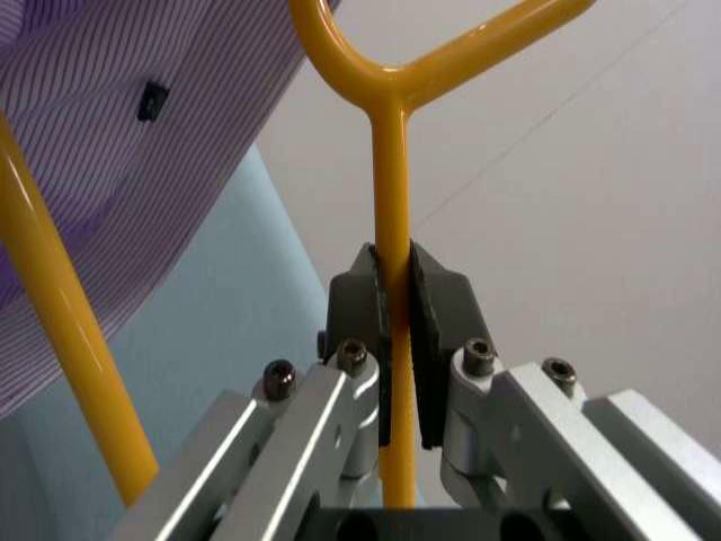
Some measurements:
(1) Compute the depth of the spot at pixel [561, 55] in camera coordinates. (Unit: m)
Solution: around 0.691 m
(2) How far into the scene is the spot at pixel [469, 267], counting from the camera? (Unit: m)
Solution: around 0.641 m
(3) Answer this for the image: the spot at pixel [710, 209] closer to the camera than the spot at pixel [295, 274]? Reply YES or NO.
Solution: NO
(4) For this image, determine the depth of the spot at pixel [624, 123]. (Unit: m)
Solution: around 0.681 m
(5) Tell me the distance between the camera and the spot at pixel [85, 464]. (Unit: m)
Solution: around 0.440 m
(6) Report the depth value at the spot at pixel [56, 280]. (Unit: m)
Solution: around 0.106 m
(7) Estimate, in the real 3D scene, the distance from the spot at pixel [561, 55] to the spot at pixel [710, 209]. (Unit: m)
Solution: around 0.344 m
